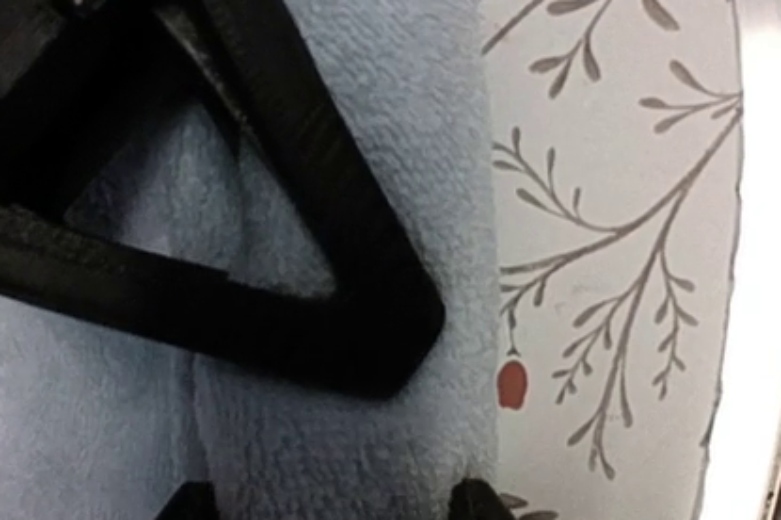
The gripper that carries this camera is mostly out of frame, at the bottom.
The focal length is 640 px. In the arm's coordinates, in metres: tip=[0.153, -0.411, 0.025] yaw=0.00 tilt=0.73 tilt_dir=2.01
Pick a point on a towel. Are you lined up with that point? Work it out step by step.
Towel: at (23, 438)
Spot straight below the gripper: (340, 505)
Offset right in the image ≈ -0.079 m
Offset up in the image ≈ 0.001 m
Image right, in the arm's axes = (cos(yaw), sin(yaw)) = (cos(0.00), sin(0.00)) = (1.000, 0.000)
Image up, in the arm's axes = (-sin(yaw), cos(yaw)) = (0.000, 1.000)
Move = offset right × image right + offset up × image up = -0.079 × (1.000, 0.000) + 0.001 × (0.000, 1.000) = (-0.079, 0.001) m
Goal = tip + move = (0.153, -0.411) + (-0.079, 0.001) = (0.074, -0.410) m
Distance to move = √((-0.079)² + 0.001²) = 0.079 m
Lined up (within 0.02 m)? 0.079 ≥ 0.02, so no
